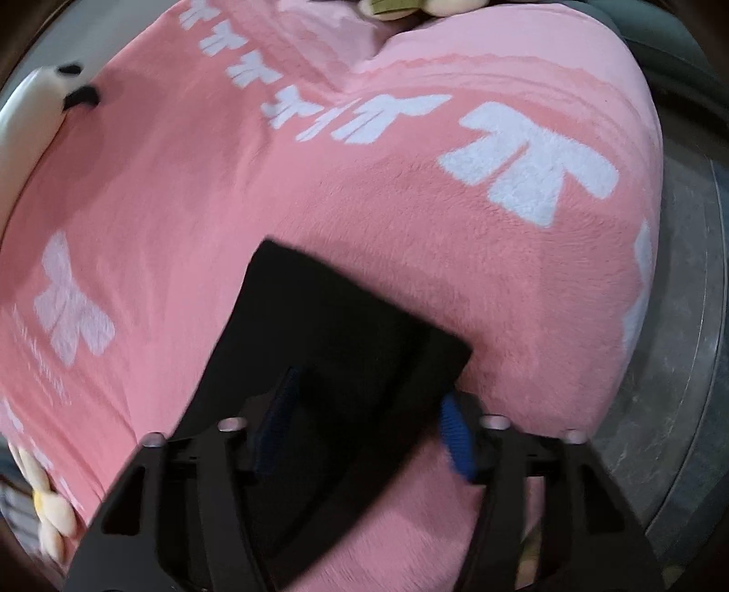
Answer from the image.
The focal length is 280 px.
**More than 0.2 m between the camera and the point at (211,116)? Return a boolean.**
true

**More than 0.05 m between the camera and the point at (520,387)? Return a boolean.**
true

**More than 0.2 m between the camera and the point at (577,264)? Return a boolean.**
false

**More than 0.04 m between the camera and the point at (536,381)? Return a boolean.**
true

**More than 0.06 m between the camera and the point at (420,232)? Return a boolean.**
true

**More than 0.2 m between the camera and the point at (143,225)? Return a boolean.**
true

